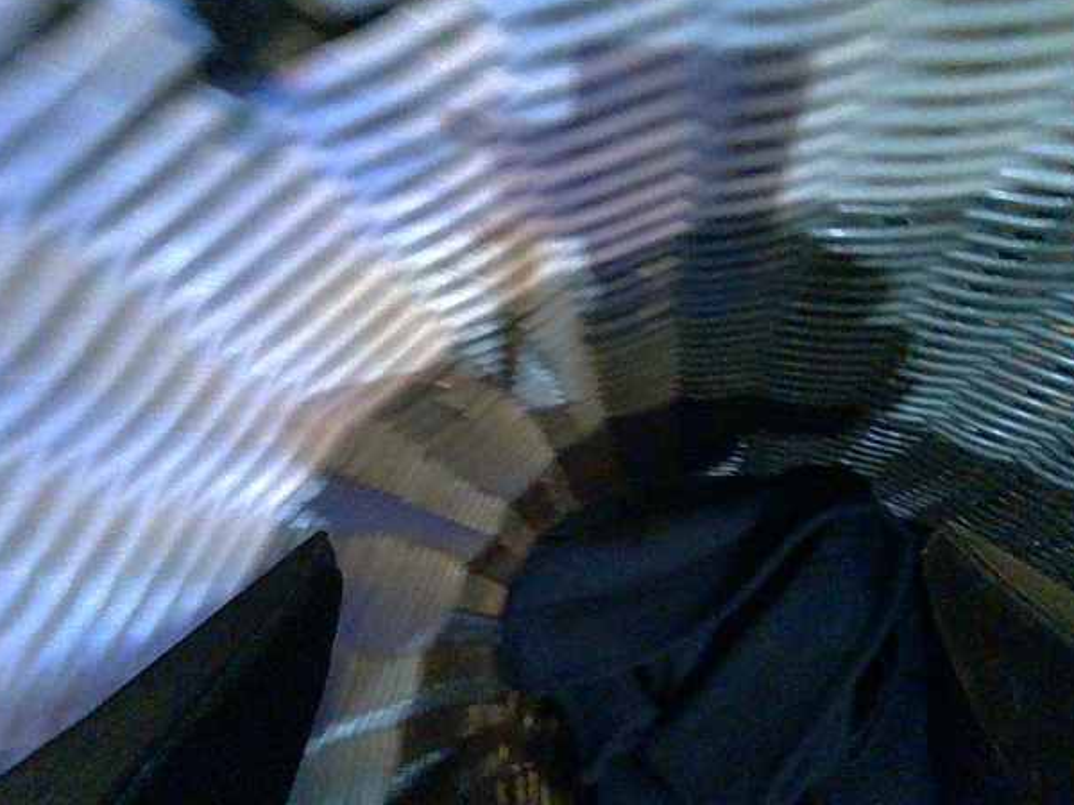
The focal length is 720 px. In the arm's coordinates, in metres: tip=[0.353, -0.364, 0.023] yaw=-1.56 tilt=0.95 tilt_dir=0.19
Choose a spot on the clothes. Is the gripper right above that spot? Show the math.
Clothes: pixel (754, 643)
Spot straight below the gripper: (698, 639)
Gap right in the picture ≈ 0.023 m
Gap up in the picture ≈ -0.001 m
Picture right, in the arm's axes = (cos(yaw), sin(yaw)) = (cos(-1.56), sin(-1.56)) = (0.011, -1.000)
Picture up, in the arm's axes = (-sin(yaw), cos(yaw)) = (1.000, 0.011)
Move = gap right × picture right + gap up × picture up = 0.023 × (0.011, -1.000) + (-0.001) × (1.000, 0.011) = (-0.001, -0.023) m
New position = tip + move = (0.353, -0.364) + (-0.001, -0.023) = (0.352, -0.387) m
Length of the move = √((-0.001)² + (-0.023)²) = 0.023 m
Lined up (within 0.02 m)? 0.023 ≥ 0.02, so no
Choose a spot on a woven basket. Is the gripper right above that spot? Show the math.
Woven basket: pixel (251, 267)
Spot straight below the gripper: (698, 639)
Gap right in the picture ≈ -0.069 m
Gap up in the picture ≈ 0.055 m
Picture right, in the arm's axes = (cos(yaw), sin(yaw)) = (cos(-1.56), sin(-1.56)) = (0.011, -1.000)
Picture up, in the arm's axes = (-sin(yaw), cos(yaw)) = (1.000, 0.011)
Move = gap right × picture right + gap up × picture up = -0.069 × (0.011, -1.000) + 0.055 × (1.000, 0.011) = (0.054, 0.070) m
New position = tip + move = (0.353, -0.364) + (0.054, 0.070) = (0.407, -0.294) m
Length of the move = √(0.054² + 0.070²) = 0.088 m
Lined up (within 0.02 m)? 0.088 ≥ 0.02, so no
